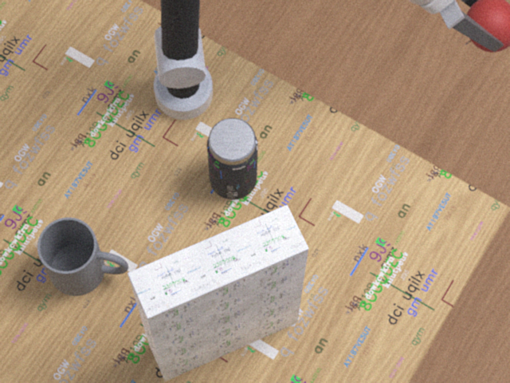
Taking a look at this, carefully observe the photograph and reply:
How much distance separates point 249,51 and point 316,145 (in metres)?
0.84

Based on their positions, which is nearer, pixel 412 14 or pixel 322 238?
pixel 322 238

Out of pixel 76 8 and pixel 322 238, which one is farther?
pixel 76 8

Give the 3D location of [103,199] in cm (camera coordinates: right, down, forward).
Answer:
(-20.1, 1.1, 166.0)

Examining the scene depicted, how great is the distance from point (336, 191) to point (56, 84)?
41.4 cm

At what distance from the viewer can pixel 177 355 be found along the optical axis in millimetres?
1481

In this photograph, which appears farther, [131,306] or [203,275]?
[131,306]

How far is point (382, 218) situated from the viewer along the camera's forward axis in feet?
5.42

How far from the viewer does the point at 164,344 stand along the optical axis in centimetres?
141.0

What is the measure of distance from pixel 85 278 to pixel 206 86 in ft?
1.03

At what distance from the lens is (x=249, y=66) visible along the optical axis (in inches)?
68.16

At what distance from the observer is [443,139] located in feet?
7.97

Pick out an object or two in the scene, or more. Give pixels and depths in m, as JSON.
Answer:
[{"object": "box", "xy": [221, 292], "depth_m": 1.323}]

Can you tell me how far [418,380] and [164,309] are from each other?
1.07 metres

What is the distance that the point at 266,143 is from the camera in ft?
5.55

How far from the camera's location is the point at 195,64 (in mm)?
1574

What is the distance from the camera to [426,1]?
1.50 meters

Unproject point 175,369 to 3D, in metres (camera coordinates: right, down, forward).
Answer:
(-0.098, 0.220, 1.542)
